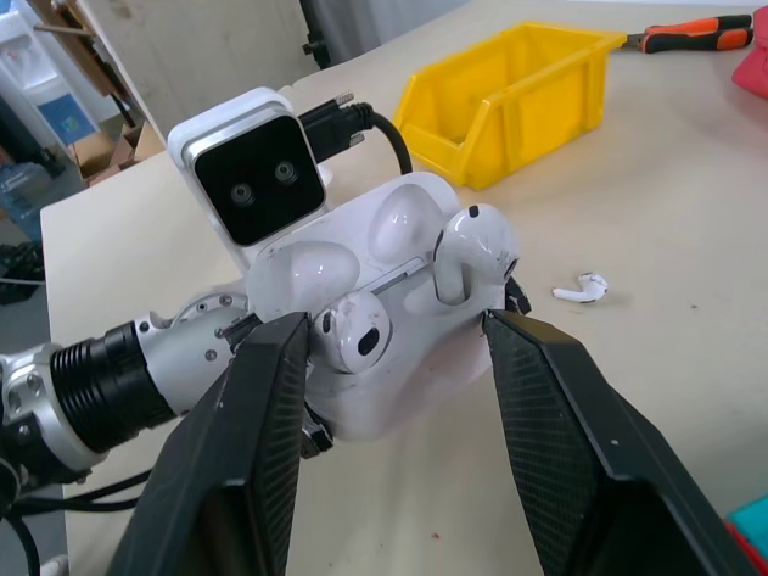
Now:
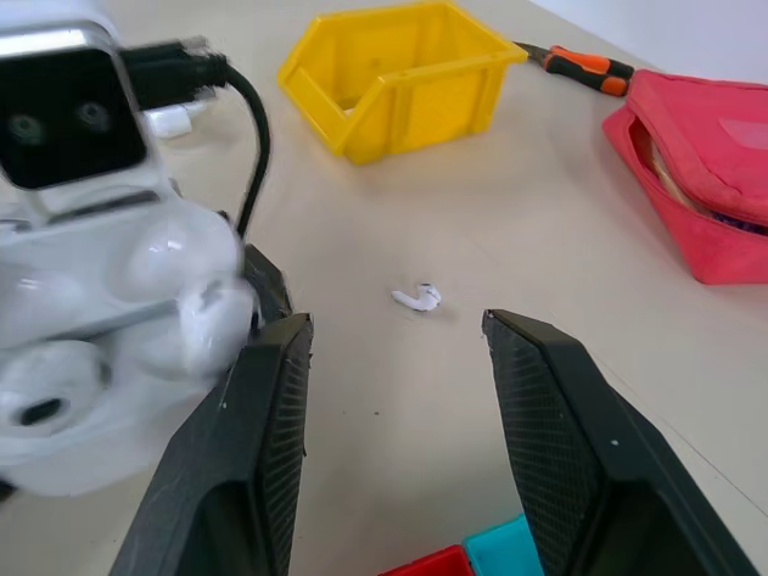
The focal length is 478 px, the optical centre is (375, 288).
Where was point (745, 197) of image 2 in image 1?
out of view
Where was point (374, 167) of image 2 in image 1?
[497, 187]
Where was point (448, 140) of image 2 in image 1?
[564, 144]
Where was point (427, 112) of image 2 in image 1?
[537, 121]
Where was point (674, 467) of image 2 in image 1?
on the gripper
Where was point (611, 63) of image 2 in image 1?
[720, 20]
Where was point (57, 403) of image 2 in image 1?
moved
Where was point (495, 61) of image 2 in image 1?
[594, 51]
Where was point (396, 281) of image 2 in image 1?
[552, 280]
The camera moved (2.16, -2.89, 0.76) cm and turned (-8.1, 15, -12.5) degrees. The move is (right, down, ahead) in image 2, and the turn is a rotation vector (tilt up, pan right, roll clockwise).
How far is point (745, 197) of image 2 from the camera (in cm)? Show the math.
Same point in image 1: out of view, so can't triangulate
Depth ≈ 31.6 cm
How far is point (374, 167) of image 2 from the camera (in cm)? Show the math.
Same point in image 1: (497, 187)
Lens distortion: small
With the camera's turn undone = (497, 187) rotated by (8.1, -15, 12.5) degrees = (398, 135)
Shift in y = 135 - 167 = -32 px
Pixels from centre = 135 - 288 = -153 px
Depth = (focal length · move down - pixels from centre · move ahead) / shift = (478 · (-2.89) - (-153) · 0.76) / (-32) = (-1381.42 - (-116.28)) / (-32) = -1265.14 / (-32) = 39.5 cm
